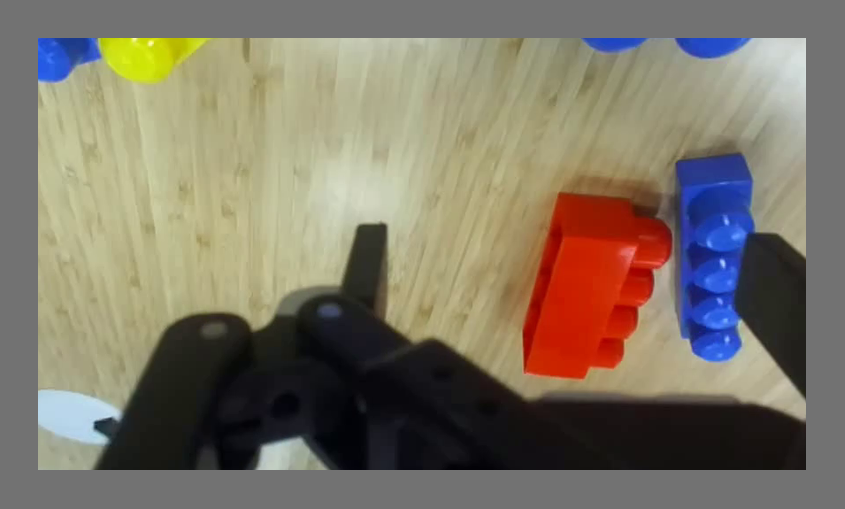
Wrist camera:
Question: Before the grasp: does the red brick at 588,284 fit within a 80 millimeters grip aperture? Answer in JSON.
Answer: {"result": true}

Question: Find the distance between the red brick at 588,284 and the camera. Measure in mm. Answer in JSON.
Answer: {"result_mm": 335}

